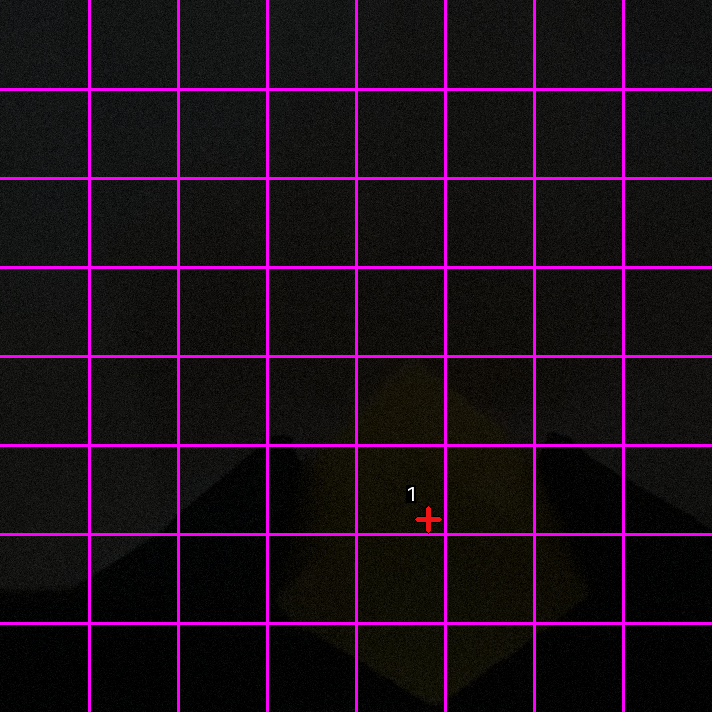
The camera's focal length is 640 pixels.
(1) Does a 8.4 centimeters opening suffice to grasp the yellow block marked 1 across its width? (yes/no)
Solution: Yes
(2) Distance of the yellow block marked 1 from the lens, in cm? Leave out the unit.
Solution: 7.9
